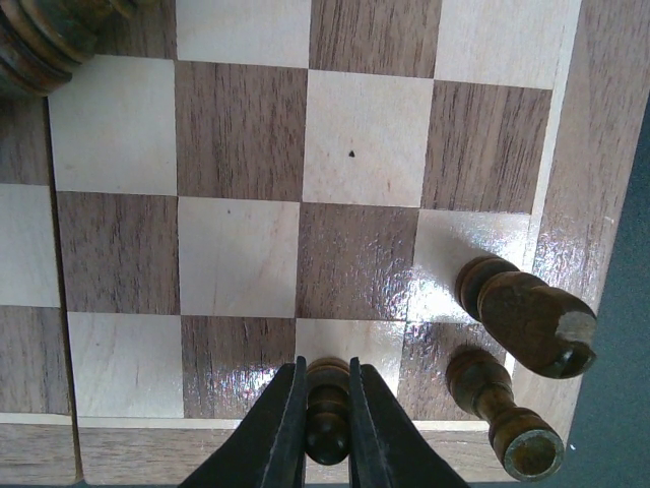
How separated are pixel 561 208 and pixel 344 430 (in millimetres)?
77

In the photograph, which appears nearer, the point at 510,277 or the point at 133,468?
the point at 510,277

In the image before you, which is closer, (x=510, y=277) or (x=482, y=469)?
(x=510, y=277)

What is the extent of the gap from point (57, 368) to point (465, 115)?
122 millimetres

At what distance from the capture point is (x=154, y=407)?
0.355 ft

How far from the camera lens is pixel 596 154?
0.100 metres

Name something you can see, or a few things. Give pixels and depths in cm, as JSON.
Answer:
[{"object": "dark brown pawn", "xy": [327, 412], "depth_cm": 8.5}]

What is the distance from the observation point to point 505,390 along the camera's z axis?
9.9cm

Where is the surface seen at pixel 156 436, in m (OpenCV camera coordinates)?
(-0.047, 0.053, 0.110)

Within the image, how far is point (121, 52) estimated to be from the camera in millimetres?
87

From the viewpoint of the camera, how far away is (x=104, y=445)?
110mm

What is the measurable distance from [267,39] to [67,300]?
8.0 cm

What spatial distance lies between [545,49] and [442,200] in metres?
0.042

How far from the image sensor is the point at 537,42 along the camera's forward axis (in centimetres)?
9.3

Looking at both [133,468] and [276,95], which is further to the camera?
[133,468]

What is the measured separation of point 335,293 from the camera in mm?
104

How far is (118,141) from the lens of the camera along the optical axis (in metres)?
0.092

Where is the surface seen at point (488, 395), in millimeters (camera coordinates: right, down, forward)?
(40, 37, 98)
